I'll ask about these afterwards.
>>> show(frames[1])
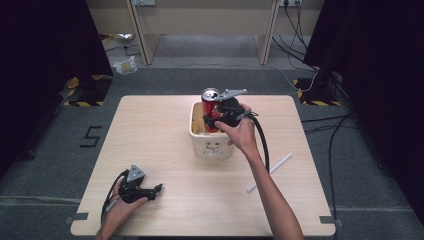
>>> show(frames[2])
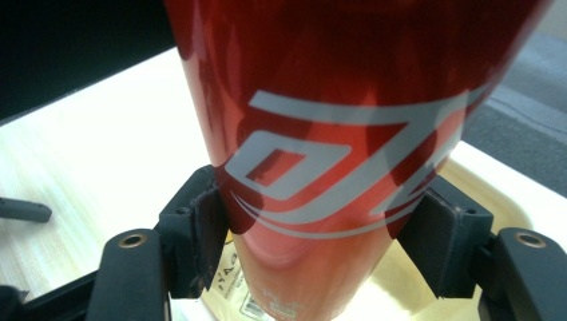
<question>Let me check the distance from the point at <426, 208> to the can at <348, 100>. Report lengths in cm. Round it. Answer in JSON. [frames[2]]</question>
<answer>{"value_cm": 5}</answer>
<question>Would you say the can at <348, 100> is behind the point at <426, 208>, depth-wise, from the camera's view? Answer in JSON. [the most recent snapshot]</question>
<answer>{"value": false}</answer>
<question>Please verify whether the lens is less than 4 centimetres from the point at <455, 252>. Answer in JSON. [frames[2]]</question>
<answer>{"value": false}</answer>
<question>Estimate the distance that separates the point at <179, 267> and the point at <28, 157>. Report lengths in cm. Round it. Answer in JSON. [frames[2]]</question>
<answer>{"value_cm": 40}</answer>
